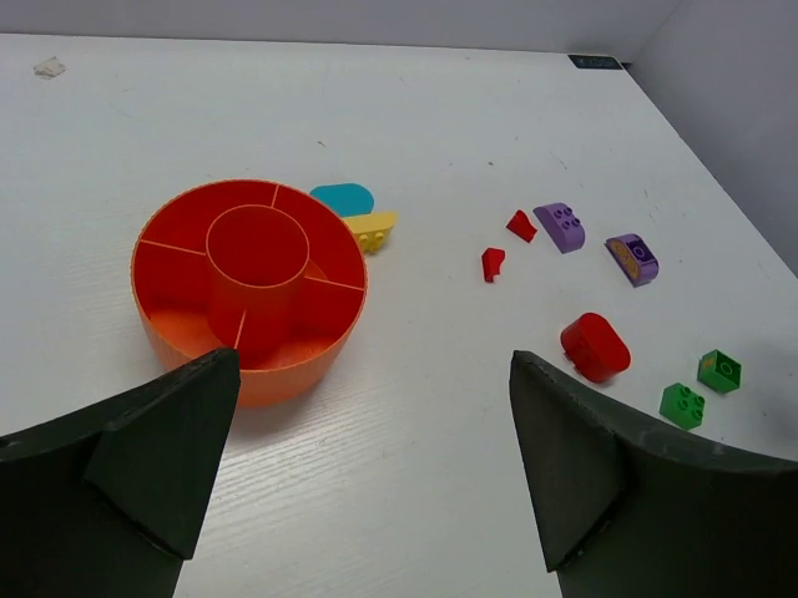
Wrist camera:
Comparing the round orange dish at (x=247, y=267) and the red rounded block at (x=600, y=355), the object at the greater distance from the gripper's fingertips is the red rounded block.
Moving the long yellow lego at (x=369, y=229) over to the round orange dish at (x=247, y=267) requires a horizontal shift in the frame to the left.
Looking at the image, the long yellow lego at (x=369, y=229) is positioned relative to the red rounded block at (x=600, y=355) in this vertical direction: up.
